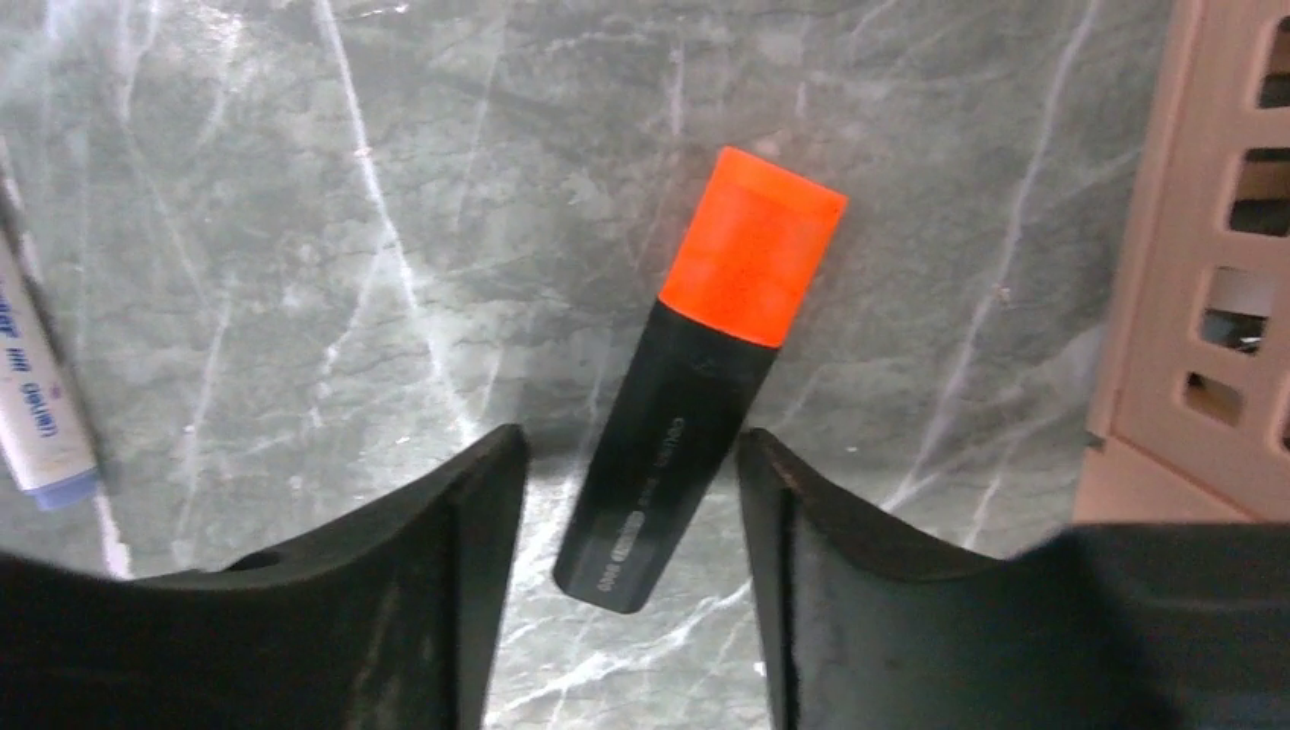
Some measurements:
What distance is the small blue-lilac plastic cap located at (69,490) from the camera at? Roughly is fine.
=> 15 centimeters
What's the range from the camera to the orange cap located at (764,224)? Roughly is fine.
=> 13 centimeters
